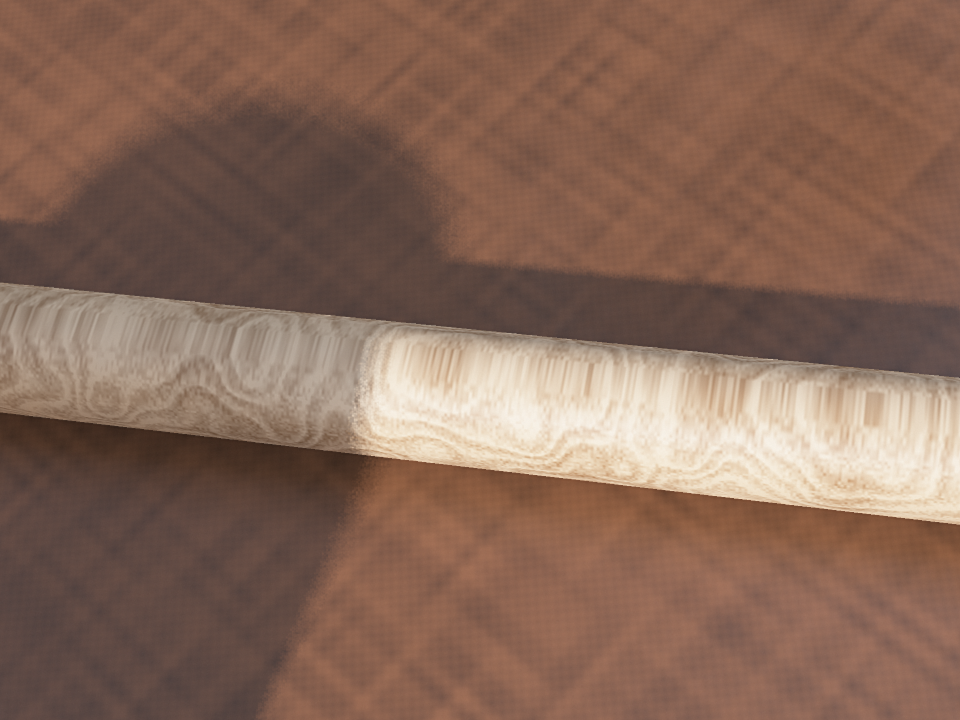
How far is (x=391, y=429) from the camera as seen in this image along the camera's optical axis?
0.29 metres

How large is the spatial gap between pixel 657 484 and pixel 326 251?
9.0 cm

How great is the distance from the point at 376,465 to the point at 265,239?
0.06m

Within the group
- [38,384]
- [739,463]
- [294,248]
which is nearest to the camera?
[739,463]

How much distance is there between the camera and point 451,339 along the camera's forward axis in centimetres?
29.1

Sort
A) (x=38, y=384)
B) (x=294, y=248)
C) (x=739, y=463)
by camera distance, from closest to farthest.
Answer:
1. (x=739, y=463)
2. (x=38, y=384)
3. (x=294, y=248)

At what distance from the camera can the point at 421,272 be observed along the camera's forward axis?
1.076 ft

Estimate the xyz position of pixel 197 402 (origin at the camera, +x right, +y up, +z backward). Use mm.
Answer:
(-51, -8, -296)

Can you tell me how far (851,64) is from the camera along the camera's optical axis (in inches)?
13.39

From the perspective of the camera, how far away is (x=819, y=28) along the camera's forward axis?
0.35 m

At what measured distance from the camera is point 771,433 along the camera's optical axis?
0.27 meters

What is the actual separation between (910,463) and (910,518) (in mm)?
15

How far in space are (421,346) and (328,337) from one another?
1.7cm

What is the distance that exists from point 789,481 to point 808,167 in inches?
3.17

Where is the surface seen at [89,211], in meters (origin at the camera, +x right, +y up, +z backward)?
(-0.083, 0.032, -0.346)

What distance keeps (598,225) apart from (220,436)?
0.09 m

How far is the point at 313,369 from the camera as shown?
0.29 metres

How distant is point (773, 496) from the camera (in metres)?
0.28

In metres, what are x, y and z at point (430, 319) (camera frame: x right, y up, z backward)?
(-0.010, 0.008, -0.322)

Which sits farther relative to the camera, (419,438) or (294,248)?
(294,248)

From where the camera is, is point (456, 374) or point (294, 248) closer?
point (456, 374)

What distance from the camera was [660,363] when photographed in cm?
28.3
